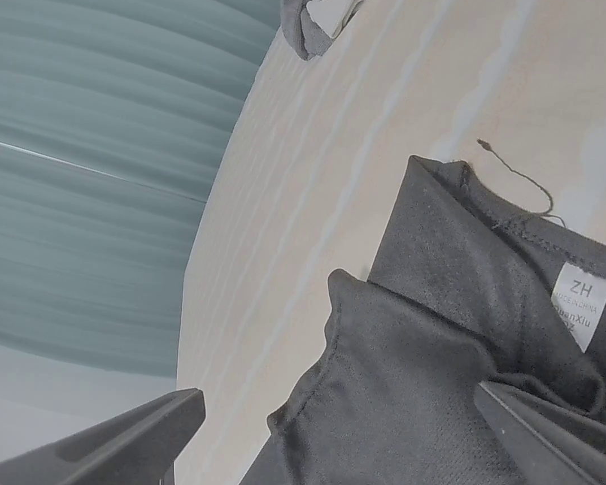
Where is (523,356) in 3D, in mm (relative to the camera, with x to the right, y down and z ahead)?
(72, 38, 77)

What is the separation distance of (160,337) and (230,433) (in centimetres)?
201.6

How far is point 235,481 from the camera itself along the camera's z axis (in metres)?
0.292

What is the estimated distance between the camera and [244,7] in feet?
3.914

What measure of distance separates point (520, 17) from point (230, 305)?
473 millimetres

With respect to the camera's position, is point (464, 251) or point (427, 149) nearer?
point (464, 251)

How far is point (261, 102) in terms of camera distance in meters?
0.743

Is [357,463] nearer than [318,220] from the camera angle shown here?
Yes

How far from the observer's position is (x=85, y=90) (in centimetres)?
116.9

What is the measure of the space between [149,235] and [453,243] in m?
1.815

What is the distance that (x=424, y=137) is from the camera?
15.9 centimetres

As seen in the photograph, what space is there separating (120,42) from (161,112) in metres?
0.407

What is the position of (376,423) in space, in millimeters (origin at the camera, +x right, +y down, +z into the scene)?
(35, 89, 126)

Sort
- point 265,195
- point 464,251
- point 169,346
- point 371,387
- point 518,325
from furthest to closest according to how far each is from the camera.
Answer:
1. point 169,346
2. point 265,195
3. point 371,387
4. point 464,251
5. point 518,325

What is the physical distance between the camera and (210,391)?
1.529ft

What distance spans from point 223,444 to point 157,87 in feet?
4.961

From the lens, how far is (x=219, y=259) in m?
0.637

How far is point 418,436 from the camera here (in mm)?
103

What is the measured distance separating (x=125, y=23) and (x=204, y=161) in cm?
80.9

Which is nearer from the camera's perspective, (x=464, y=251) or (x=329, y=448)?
(x=464, y=251)

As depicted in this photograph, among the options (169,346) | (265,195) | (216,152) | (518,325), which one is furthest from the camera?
(169,346)

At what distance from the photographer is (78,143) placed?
4.195 ft

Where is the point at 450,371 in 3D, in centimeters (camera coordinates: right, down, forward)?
(5.7, 5.1, 10.0)
